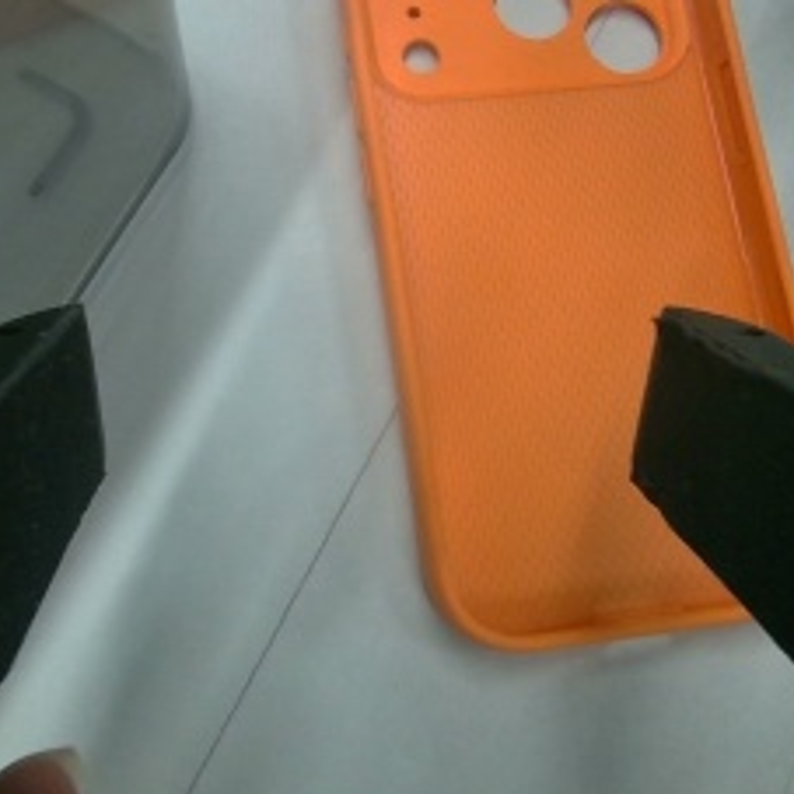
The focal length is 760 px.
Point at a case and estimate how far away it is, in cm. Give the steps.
Pixel: (575, 299)
Edges: (392, 334), (793, 273)
Size in the image = sqrt((793 - 392)**2 + (334 - 273)**2) = 406 px
Physical size ~ 7.7 cm
Depth = focal length * physical size / size in the image = 760 * 7.7 / 406 = 14.4 cm
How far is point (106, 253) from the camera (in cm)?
14.5
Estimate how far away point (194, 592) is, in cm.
13.5
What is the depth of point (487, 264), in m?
0.14
